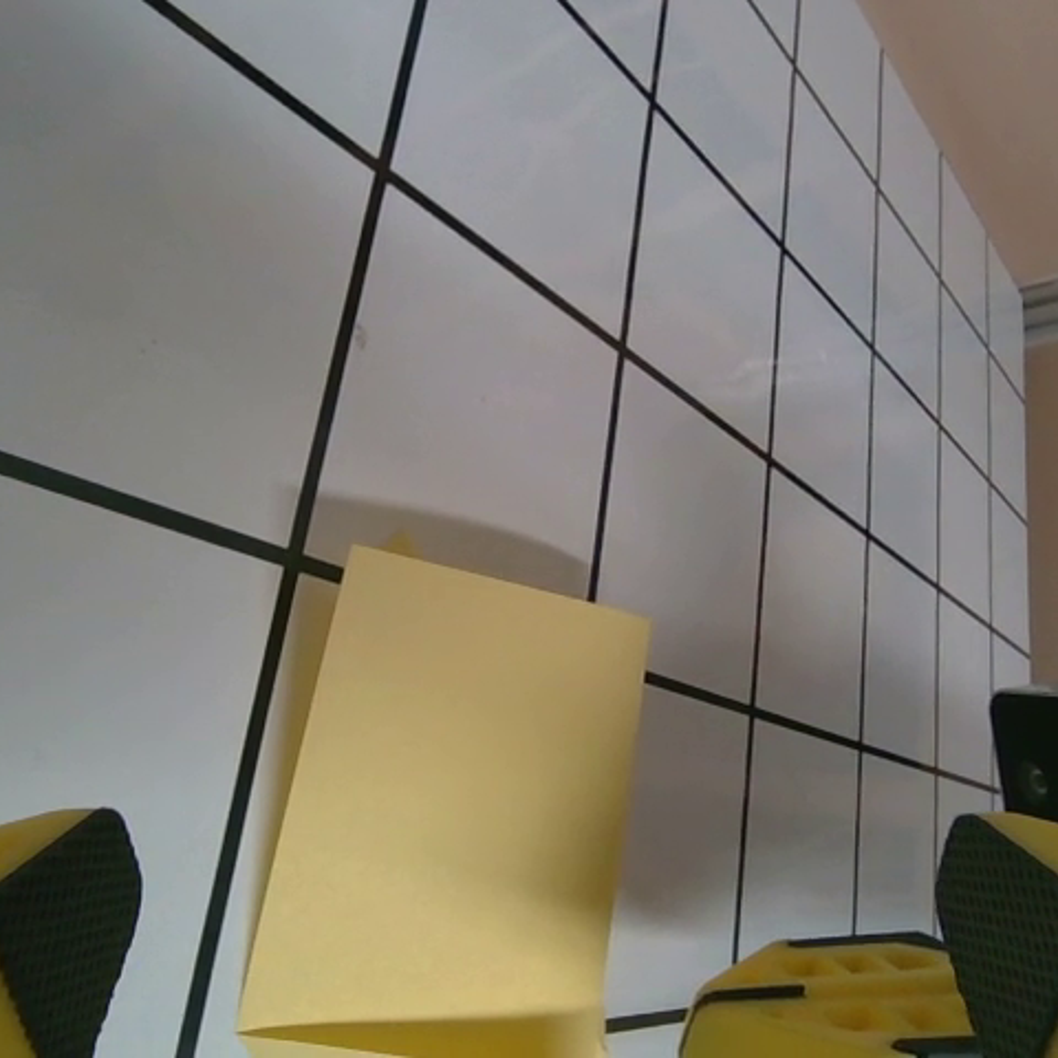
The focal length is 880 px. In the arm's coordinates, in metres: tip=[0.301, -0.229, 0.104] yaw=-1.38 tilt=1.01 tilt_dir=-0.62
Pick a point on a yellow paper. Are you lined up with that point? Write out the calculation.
Yellow paper: pixel (437, 909)
Spot straight below the gripper: (133, 779)
Gap right in the image ~ 0.065 m
Gap up in the image ~ -0.032 m
Image right, in the arm's axes = (cos(yaw), sin(yaw)) = (cos(-1.38), sin(-1.38)) = (0.190, -0.982)
Image up, in the arm's axes = (-sin(yaw), cos(yaw)) = (0.982, 0.190)
Move = gap right * image right + gap up * image up = 0.065 * (0.190, -0.982) + (-0.032) * (0.982, 0.190) = (-0.019, -0.070) m
Target = tip + move = (0.301, -0.229) + (-0.019, -0.070) = (0.282, -0.299) m
Distance to move = sqrt((-0.019)**2 + (-0.070)**2) = 0.073 m
Lined up (within 0.02 m)? 0.073 >= 0.02, so no
